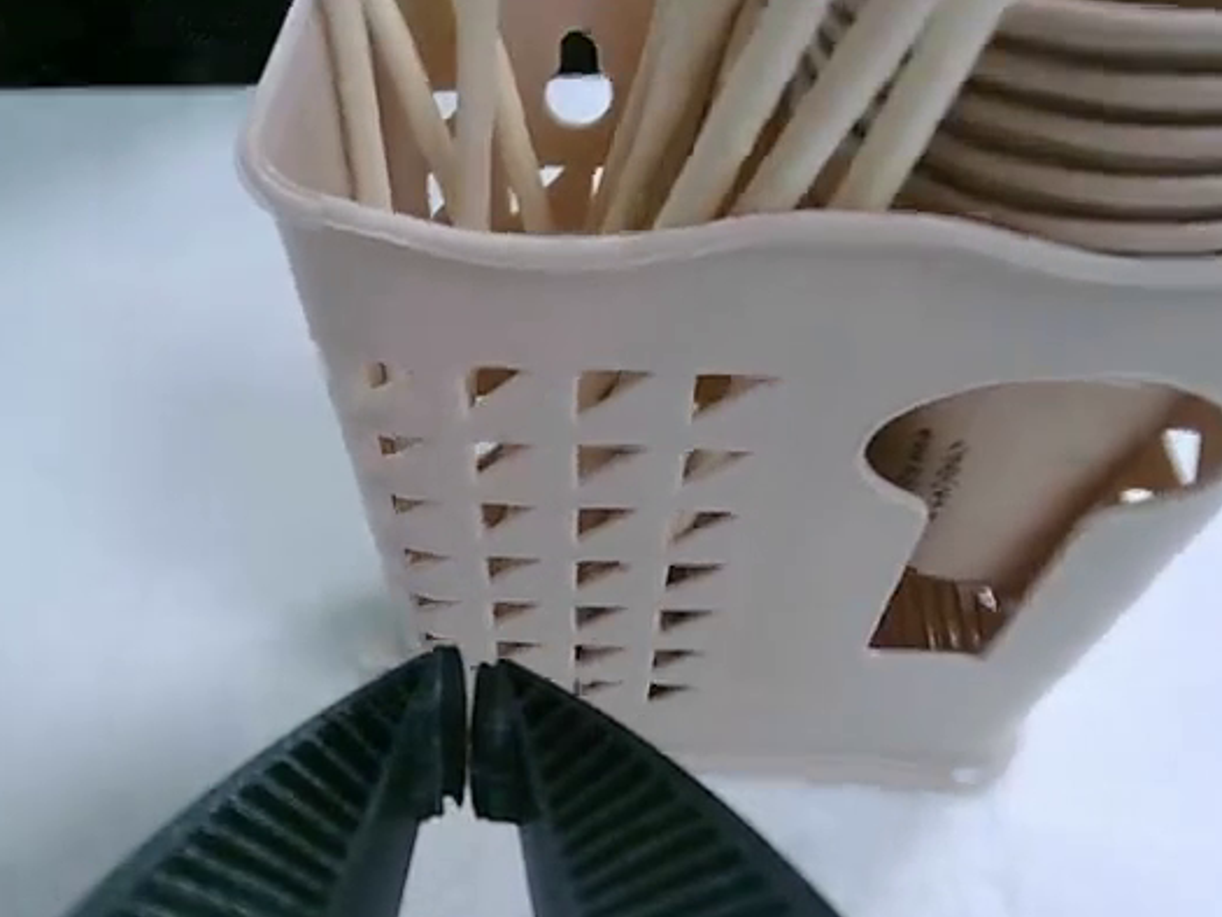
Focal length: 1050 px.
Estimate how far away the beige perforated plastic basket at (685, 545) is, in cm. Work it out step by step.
True size ≈ 13.8 cm
Opposite edges: (306, 308), (1158, 569)
Apparent size = √((1158 - 306)² + (569 - 308)²) = 891 px
Depth = focal length · true size / apparent size = 1050 · 13.8 / 891 = 16.3 cm
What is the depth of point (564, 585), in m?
0.190
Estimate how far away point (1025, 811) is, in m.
0.246
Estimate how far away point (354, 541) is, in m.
0.301
